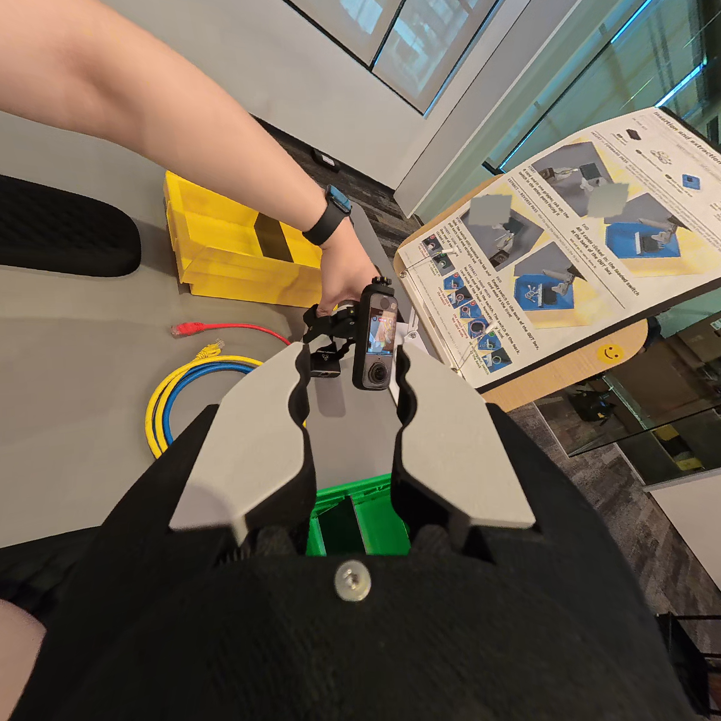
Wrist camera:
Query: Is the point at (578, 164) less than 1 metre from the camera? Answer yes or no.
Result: Yes.
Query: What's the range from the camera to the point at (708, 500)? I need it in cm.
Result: The estimated depth of the point at (708, 500) from the camera is 277.9 centimetres.
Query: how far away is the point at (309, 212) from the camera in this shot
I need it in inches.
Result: In this image, the depth of the point at (309, 212) is roughly 13.5 inches.
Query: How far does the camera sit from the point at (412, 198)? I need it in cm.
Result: From the lens, the point at (412, 198) is about 345.0 centimetres away.
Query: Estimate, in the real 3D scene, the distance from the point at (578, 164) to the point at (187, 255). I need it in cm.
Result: Taking depth into account, the point at (578, 164) and the point at (187, 255) are 55.7 centimetres apart.
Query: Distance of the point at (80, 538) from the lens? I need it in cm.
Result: The distance from the camera to the point at (80, 538) is 24.1 centimetres.
